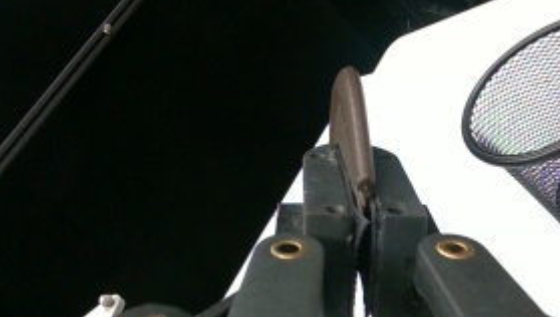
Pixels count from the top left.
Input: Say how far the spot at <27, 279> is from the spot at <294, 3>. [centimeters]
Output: 111.5 cm
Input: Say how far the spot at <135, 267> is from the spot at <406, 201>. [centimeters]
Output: 128.6 cm
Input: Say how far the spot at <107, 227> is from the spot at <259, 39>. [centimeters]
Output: 71.5 cm
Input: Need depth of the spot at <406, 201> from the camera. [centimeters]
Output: 8.2 cm
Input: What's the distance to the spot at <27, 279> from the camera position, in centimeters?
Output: 116.0 cm
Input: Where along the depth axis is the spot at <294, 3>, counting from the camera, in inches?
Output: 56.8 in
